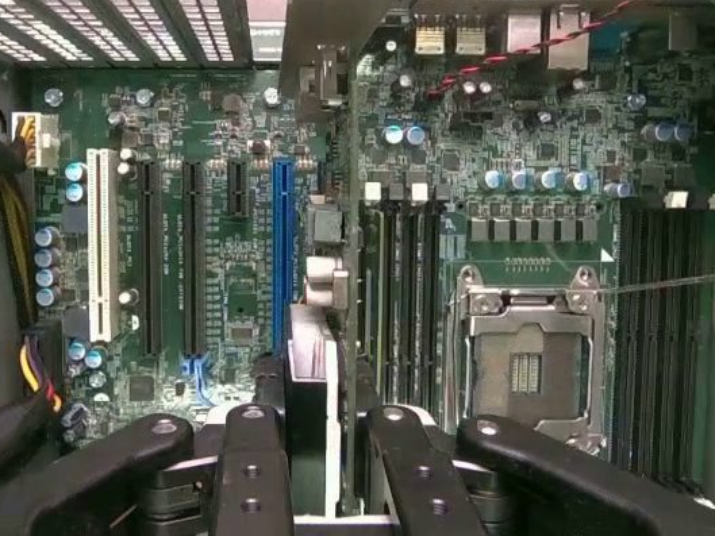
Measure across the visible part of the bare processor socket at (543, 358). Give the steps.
Physical size ≈ 6.8 cm
Edges: (462, 358), (602, 359)
Size in pixels = √((602 − 462)² + (359 − 358)²) = 140 px
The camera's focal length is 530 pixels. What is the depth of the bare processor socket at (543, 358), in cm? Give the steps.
Depth = focal length × physical size ÷ size in pixels = 530 × 6.8 ÷ 140 = 25.7 cm
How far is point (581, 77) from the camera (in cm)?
24.3
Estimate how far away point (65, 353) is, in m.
0.245
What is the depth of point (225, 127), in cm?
24.3
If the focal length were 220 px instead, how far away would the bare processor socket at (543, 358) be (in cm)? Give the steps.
Depth = focal length × physical size ÷ size in pixels = 220 × 6.8 ÷ 140 = 10.7 cm
